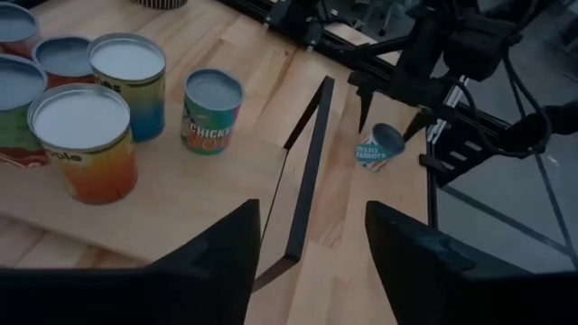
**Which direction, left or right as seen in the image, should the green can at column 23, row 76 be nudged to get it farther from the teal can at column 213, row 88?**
left

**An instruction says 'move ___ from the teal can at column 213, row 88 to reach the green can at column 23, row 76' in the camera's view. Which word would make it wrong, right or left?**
right

